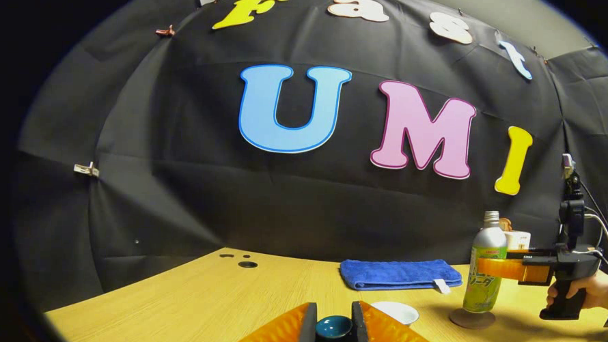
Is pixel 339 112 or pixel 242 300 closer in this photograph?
pixel 242 300

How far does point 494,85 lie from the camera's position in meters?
0.592

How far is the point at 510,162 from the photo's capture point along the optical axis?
55.9 centimetres

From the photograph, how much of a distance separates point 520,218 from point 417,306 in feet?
2.309

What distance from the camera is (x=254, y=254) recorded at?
1.995 feet

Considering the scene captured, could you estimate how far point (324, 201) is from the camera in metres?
0.606

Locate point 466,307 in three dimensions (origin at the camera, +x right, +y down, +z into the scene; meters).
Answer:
(0.254, 0.238, 0.207)

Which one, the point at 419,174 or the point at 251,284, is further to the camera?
the point at 419,174

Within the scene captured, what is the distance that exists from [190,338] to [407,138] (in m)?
0.713

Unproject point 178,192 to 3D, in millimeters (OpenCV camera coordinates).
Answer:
(-409, 62, 624)

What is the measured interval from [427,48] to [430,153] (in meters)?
0.525

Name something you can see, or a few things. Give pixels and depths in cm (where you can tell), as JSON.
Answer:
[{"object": "white teacup", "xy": [395, 312]}, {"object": "folded blue towel", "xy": [400, 273], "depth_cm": 44.7}, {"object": "dark teal teacup lid", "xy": [334, 330]}, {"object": "wooden table", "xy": [185, 308], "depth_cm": 22.7}, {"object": "coaster", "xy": [472, 319], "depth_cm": 19.6}]

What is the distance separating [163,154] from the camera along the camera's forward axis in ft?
2.017

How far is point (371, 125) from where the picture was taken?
60.7 cm

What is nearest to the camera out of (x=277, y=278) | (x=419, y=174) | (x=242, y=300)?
(x=242, y=300)

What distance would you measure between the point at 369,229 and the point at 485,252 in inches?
15.73

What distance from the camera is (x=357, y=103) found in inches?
24.18

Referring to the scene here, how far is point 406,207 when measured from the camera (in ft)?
1.937
